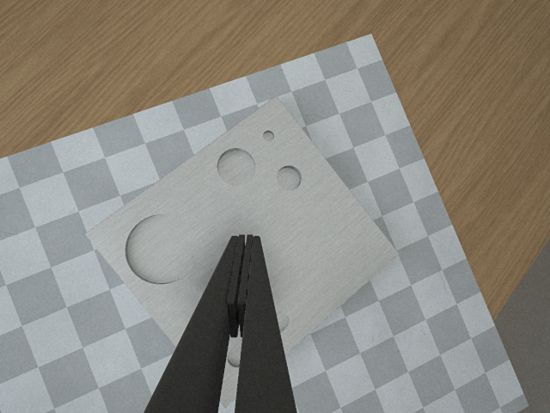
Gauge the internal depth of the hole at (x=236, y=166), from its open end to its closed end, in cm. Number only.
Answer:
0.7
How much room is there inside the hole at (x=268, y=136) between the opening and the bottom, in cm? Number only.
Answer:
0.4
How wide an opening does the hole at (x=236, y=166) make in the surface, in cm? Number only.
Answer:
2.6
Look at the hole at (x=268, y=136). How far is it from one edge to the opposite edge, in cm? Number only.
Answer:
0.8
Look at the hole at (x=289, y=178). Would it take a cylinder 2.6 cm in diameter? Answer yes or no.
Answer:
no
